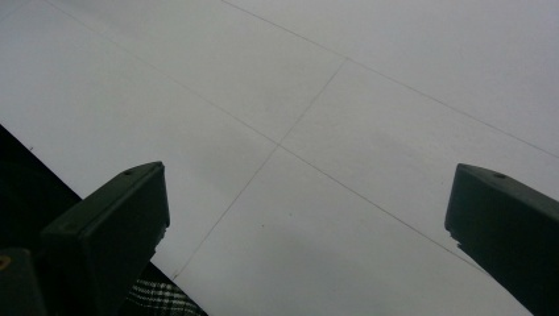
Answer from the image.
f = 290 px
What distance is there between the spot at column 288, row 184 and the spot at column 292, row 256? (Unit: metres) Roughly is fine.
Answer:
About 0.05 metres
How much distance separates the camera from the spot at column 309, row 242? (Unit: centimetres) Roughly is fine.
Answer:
About 18 centimetres
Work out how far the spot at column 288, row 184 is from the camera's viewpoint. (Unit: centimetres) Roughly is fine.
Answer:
About 19 centimetres
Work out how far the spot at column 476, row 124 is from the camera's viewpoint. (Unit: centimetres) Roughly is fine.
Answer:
About 20 centimetres
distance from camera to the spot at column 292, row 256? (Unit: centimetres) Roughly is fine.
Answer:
About 17 centimetres
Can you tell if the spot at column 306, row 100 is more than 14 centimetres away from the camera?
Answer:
Yep
